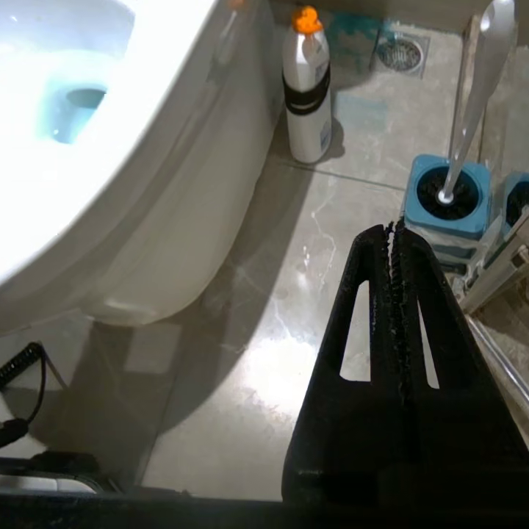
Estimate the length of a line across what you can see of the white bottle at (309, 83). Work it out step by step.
Real span ≈ 5.8 cm
Endpoints: (284, 85), (329, 83)
Span in the image = √((329 − 284)² + (85 − 83)²) = 45 px
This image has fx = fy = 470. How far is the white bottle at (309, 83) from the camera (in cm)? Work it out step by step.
Distance from the camera = focal length × real span ÷ span in the image = 470 × 5.8 ÷ 45 = 60.6 cm
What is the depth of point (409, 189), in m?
0.563
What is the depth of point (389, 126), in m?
0.784
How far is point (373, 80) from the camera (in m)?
0.811
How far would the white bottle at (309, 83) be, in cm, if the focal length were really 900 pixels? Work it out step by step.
Distance from the camera = focal length × real span ÷ span in the image = 900 × 5.8 ÷ 45 = 116.0 cm
